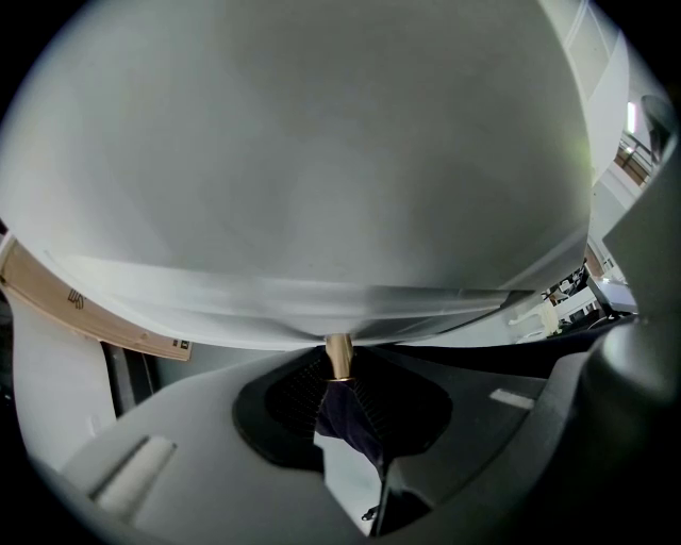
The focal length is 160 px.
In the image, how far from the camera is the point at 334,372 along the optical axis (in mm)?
92

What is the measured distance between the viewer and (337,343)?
0.324 ft
